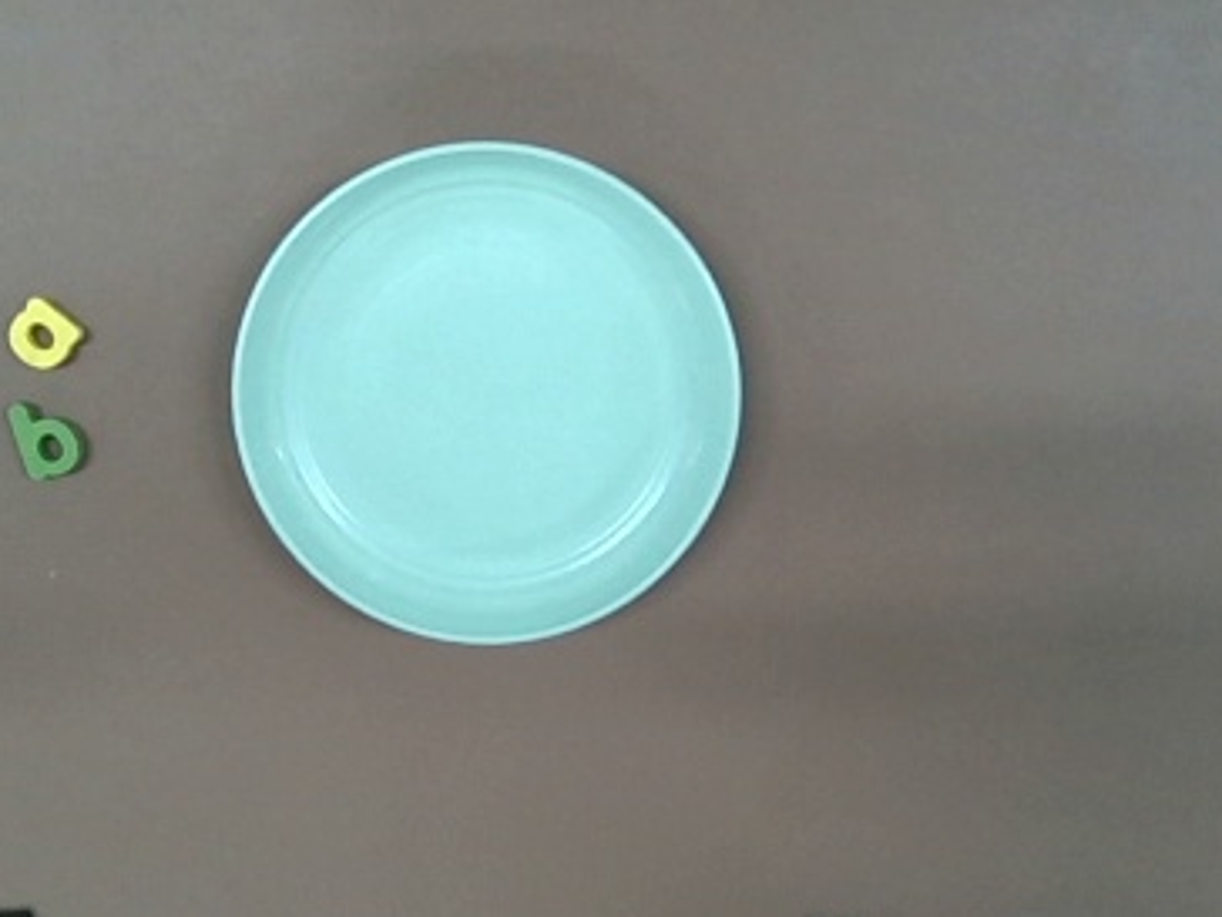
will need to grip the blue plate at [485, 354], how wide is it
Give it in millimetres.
199mm
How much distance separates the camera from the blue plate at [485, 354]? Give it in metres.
0.524m
